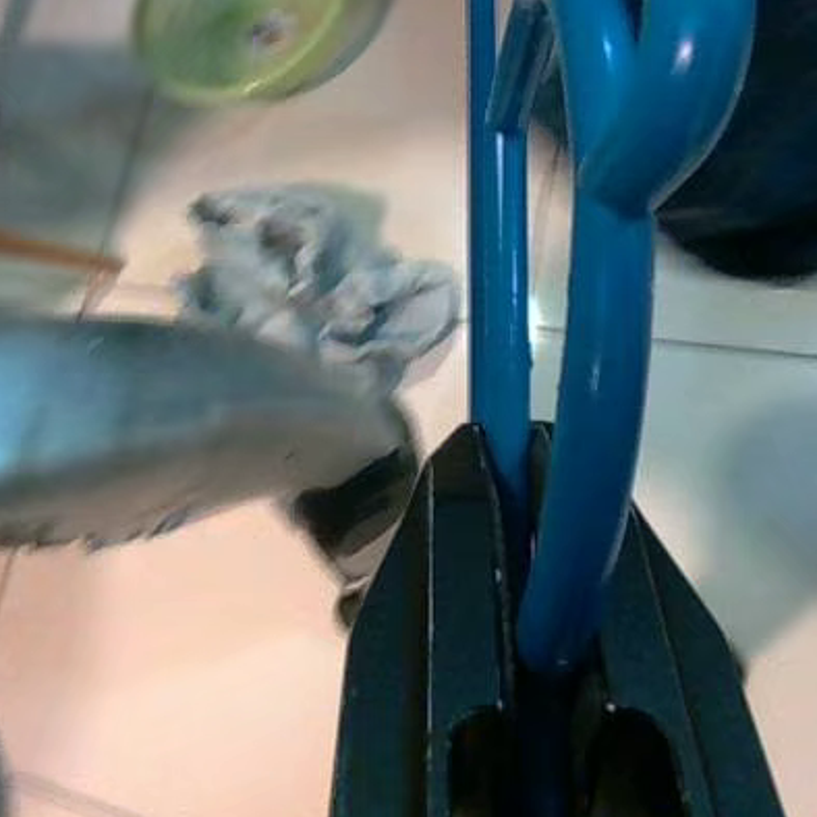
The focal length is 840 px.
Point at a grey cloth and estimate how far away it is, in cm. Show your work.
Location: (291, 276)
Endpoints: (199, 235), (453, 326)
Size in the image = √((453 - 199)² + (326 - 235)²) = 270 px
True size ≈ 30.2 cm
Distance = focal length × true size / size in the image = 840 × 30.2 / 270 = 94.0 cm
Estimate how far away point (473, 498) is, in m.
0.083
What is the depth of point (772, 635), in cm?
67.4
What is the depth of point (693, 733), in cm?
6.3
